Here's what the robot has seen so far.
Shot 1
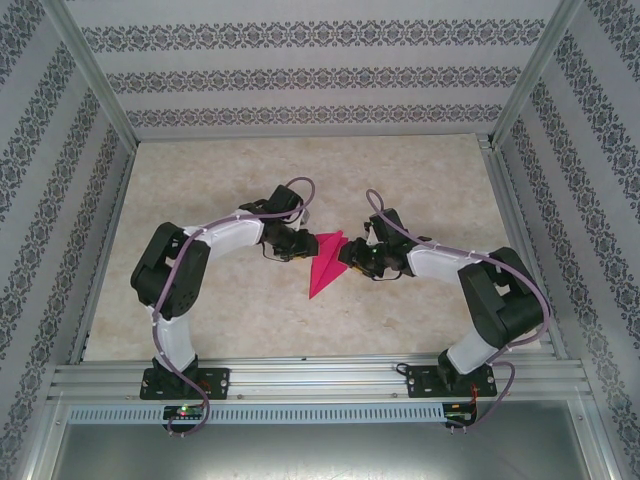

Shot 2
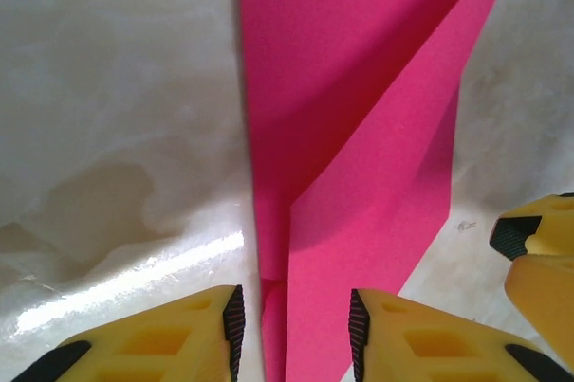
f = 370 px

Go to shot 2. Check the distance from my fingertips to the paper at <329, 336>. 2.5in
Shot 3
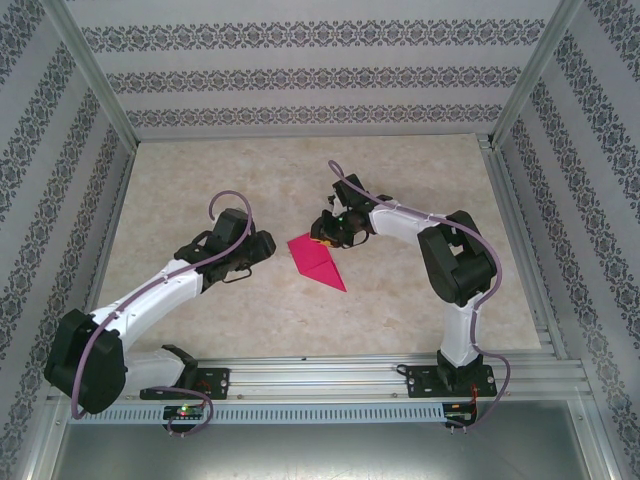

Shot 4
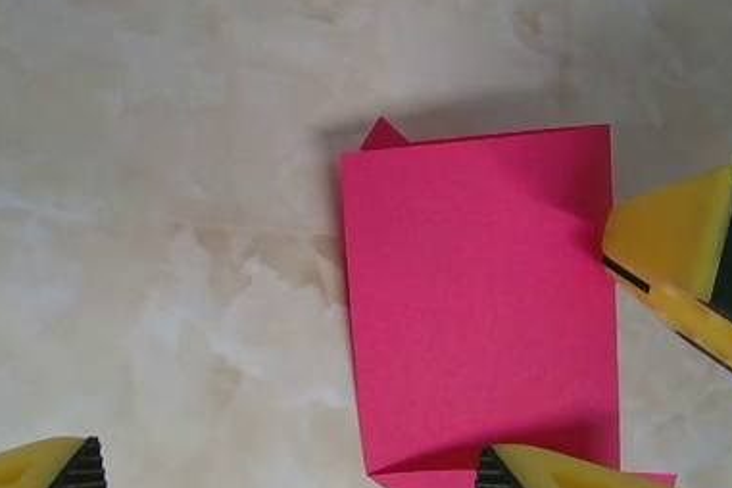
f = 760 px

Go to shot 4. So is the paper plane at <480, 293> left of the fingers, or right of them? right
